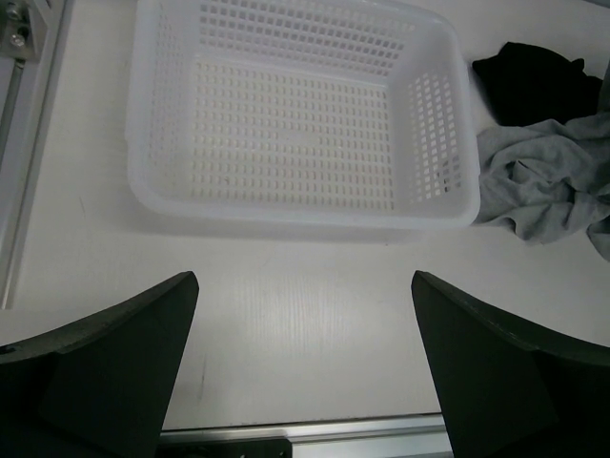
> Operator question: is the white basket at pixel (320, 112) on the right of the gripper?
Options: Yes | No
Yes
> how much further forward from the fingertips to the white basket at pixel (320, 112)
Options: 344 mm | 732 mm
344 mm
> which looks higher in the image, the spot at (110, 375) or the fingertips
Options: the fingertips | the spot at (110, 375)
the fingertips
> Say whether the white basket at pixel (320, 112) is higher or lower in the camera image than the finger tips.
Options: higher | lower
higher
